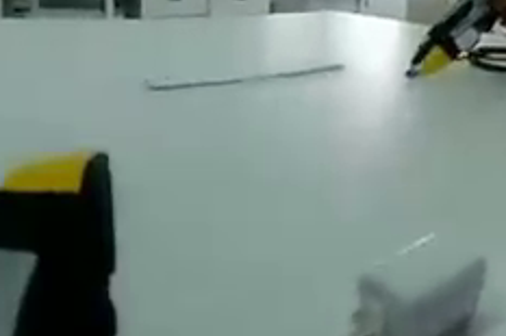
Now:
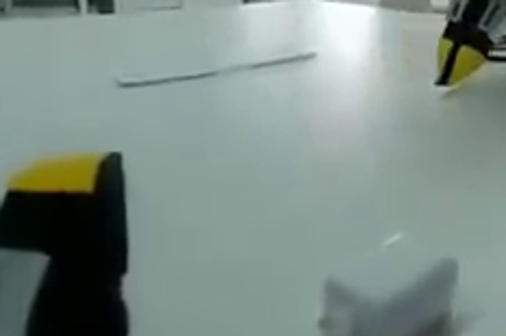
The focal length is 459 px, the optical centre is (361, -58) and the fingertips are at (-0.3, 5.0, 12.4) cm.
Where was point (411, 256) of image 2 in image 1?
[441, 255]
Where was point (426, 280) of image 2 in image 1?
[456, 279]
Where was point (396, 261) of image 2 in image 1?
[425, 260]
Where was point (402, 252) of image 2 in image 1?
[432, 251]
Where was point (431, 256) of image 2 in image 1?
[461, 256]
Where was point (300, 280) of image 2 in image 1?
[328, 278]
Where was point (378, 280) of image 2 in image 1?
[408, 278]
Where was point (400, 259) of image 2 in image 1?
[430, 257]
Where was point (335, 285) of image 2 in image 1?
[370, 281]
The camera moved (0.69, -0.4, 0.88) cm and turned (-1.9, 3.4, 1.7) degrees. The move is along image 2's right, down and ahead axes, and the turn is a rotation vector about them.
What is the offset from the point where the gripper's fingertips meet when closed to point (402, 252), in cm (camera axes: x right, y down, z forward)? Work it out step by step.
Match in image 1: (432, 251)
Lens distortion: significant, but it mostly cancels in the depth
Corrected for the turn = (432, 251) rotated by (1.9, -3.4, -1.7) degrees = (412, 225)
Shift in y = 225 − 252 = -27 px
Pixels from centre = 225 − (-58) = 283 px
Depth = (focal length × move down − pixels from centre × move ahead) / shift = (459 × (-0.4) − 283 × 0.88) / (-27) = (-183.6 − 249.04) / (-27) = -432.64 / (-27) = 16.0 cm
Right of the camera ≈ 1.7 cm
Down from the camera ≈ 13.1 cm
Offset = (right, down, depth) − fingertips = (1.7, 13.1, 16.0) − (-0.3, 5.0, 12.4) = (2.0, 8.1, 3.6) cm
Between the fingers? no
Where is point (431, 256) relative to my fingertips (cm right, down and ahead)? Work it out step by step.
Match in image 1: (461, 256)
Lens distortion: significant, but it mostly cancels in the depth
Corrected for the turn = (461, 256) rotated by (1.9, -3.4, -1.7) degrees = (440, 228)
Shift in y = 228 − 256 = -28 px
Pixels from centre = 228 − (-58) = 286 px
Depth = (focal length × move down − pixels from centre × move ahead) / shift = (459 × (-0.4) − 286 × 0.88) / (-28) = (-183.6 − 251.68) / (-28) = -435.28 / (-28) = 15.5 cm
Right of the camera ≈ 2.9 cm
Down from the camera ≈ 13.0 cm
Offset = (right, down, depth) − fingertips = (2.9, 13.0, 15.5) − (-0.3, 5.0, 12.4) = (3.2, 8.0, 3.1) cm
Between the fingers? no
